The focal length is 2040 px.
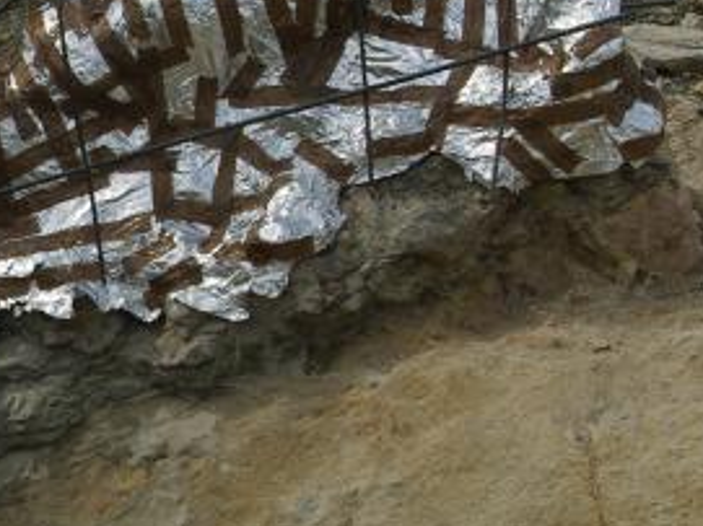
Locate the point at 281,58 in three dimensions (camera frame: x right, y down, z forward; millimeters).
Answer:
(-167, -490, 4897)

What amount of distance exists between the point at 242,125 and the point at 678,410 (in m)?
1.18

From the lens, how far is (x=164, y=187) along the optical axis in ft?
16.0

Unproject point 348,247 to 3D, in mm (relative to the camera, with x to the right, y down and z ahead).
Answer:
(-9, -37, 4825)

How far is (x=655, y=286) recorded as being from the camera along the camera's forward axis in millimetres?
4891

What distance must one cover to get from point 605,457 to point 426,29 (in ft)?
3.57

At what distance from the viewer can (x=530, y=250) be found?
4.92 meters

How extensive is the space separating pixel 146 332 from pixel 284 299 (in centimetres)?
34

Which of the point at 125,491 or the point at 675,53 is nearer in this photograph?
the point at 125,491

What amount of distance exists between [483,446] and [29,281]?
1164 millimetres

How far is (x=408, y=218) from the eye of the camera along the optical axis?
4820 mm

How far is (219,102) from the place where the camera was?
4.91 m

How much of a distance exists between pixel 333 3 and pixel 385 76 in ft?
0.70

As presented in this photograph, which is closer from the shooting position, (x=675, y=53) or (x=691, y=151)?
(x=691, y=151)

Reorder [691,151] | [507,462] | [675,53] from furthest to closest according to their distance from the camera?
[675,53] → [691,151] → [507,462]

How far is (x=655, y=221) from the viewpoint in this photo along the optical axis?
489 cm

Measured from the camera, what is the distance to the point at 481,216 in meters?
4.82

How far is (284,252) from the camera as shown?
4.78m

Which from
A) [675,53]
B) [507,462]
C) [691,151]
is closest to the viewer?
[507,462]

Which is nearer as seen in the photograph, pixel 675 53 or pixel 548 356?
pixel 548 356

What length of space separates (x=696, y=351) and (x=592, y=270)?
394mm

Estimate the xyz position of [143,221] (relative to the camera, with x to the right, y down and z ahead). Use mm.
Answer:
(-496, -99, 4888)

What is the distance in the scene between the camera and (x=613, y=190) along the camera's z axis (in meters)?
4.85
